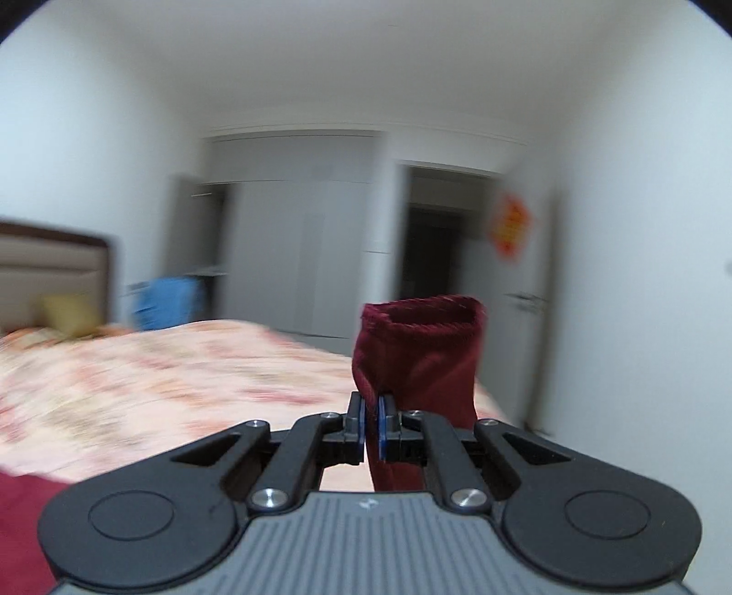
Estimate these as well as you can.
Operator: From where the camera stands, is pixel (519, 255) or pixel (197, 221) closer?
Robot: pixel (519, 255)
Operator: What's the camera's distance to pixel (311, 275) (m)? Leave out the unit.
Robot: 2.81
Operator: Can you tell how far pixel (142, 111) is from the camera (m)? Leave out the unit.
Robot: 1.92
Operator: Range to pixel (261, 171) (m)? Leave out the unit.
Robot: 2.84
Operator: Estimate depth: pixel (490, 143). Give it in m. Leave out the unit.
Robot: 2.61
